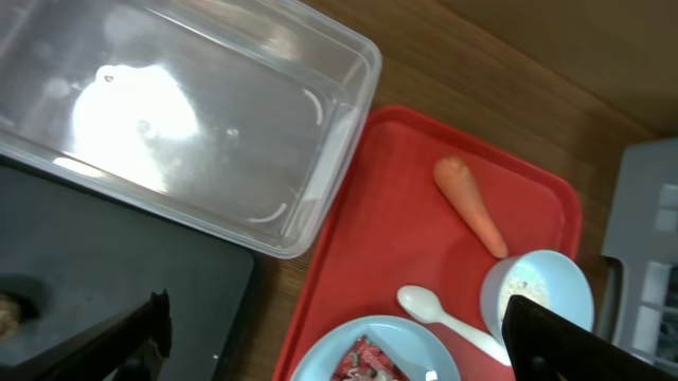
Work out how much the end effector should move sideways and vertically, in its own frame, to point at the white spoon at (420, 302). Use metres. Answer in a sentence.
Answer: To line the gripper up with the white spoon at (420, 302) in its own frame, it should move 0.083 metres to the right and 0.187 metres down.
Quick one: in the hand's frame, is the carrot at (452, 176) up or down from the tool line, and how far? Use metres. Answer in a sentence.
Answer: In the gripper frame, the vertical correction needed to align with the carrot at (452, 176) is 0.071 metres down.
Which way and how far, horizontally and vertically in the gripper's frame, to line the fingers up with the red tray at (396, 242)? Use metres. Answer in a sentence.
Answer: Aligning the claw with the red tray at (396, 242) in the end effector's frame takes 0.061 metres to the right and 0.140 metres down.
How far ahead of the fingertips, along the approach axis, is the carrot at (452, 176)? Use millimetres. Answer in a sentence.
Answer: Along the tool axis, the carrot at (452, 176) sits beyond the tool tip by 258 millimetres.
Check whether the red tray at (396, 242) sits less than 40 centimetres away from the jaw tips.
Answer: Yes
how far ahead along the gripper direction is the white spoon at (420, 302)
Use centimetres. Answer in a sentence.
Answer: The forward distance from the fingertips along the gripper's axis to the white spoon at (420, 302) is 19.9 centimetres.
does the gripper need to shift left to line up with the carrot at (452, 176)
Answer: No
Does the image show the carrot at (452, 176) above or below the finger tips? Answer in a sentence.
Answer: The carrot at (452, 176) appears above the finger tips in the image.
